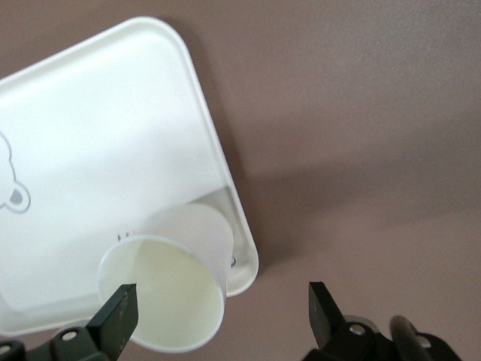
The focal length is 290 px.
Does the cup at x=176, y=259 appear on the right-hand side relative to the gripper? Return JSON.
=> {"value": false}
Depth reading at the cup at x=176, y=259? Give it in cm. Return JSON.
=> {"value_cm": 21.2}
